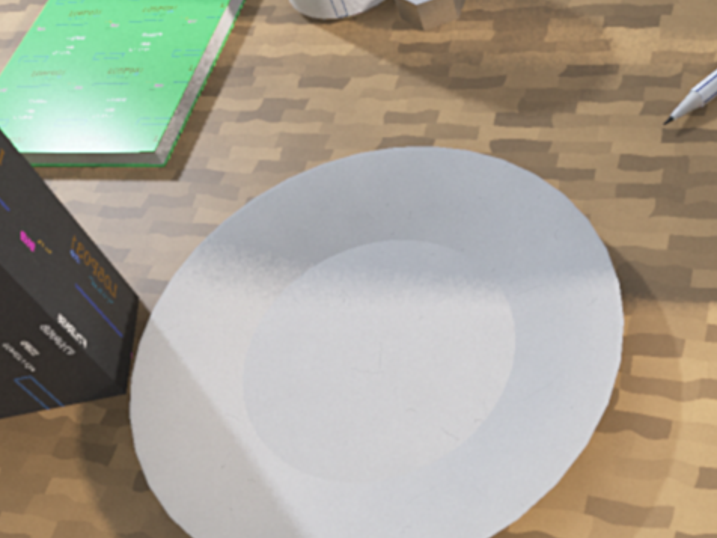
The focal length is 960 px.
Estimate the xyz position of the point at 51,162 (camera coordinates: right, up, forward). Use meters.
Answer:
(-0.192, 0.067, 0.618)

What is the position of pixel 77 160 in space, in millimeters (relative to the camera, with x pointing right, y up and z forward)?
(-173, 67, 609)

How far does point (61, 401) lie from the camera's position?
0.49 meters

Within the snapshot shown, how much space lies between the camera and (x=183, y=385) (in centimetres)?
46.6

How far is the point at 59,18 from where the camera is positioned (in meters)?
0.69

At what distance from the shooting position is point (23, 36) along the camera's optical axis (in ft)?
2.37

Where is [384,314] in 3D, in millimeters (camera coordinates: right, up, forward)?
(13, -22, 468)

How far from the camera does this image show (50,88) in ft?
2.12

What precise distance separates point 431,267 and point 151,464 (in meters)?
0.16

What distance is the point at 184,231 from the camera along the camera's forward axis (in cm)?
54.9

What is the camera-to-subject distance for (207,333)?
484 mm

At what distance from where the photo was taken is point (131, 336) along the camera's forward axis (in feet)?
1.67

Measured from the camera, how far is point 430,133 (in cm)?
54.0
